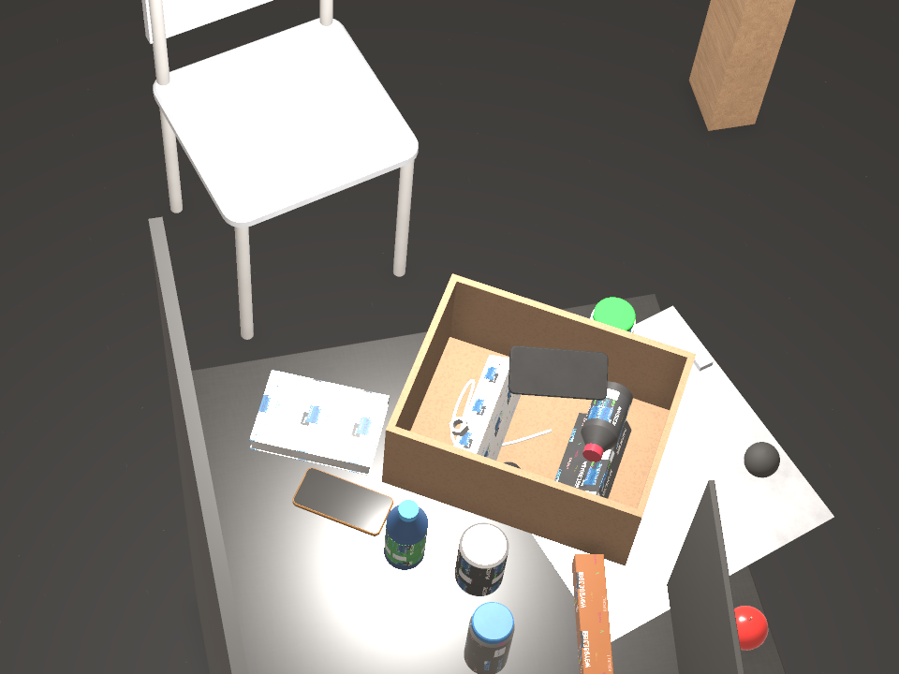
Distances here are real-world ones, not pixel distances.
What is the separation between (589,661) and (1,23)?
2.54 m

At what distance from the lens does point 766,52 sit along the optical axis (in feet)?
14.03

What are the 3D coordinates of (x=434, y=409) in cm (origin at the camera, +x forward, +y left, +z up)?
(297.9, 2.5, -11.6)

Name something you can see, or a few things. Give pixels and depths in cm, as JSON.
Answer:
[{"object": "phone", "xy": [343, 501], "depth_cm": 287.9}, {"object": "can", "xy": [481, 559], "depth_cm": 273.1}]

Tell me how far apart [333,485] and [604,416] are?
1.424ft

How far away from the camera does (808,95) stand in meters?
4.58

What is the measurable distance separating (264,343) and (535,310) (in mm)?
1321

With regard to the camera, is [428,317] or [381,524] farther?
[428,317]

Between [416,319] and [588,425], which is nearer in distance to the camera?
[588,425]

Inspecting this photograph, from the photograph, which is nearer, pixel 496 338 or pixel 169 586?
pixel 496 338

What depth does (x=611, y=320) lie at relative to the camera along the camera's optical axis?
2.93 m

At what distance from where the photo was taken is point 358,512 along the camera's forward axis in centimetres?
287.1

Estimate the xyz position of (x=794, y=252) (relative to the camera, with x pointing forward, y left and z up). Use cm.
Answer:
(432.6, -80.4, 19.7)

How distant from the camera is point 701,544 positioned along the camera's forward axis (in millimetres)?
2492

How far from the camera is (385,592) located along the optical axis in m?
2.81

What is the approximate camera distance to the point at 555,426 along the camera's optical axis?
2.98 m

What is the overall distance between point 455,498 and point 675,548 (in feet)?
1.15

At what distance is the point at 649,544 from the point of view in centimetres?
288.2
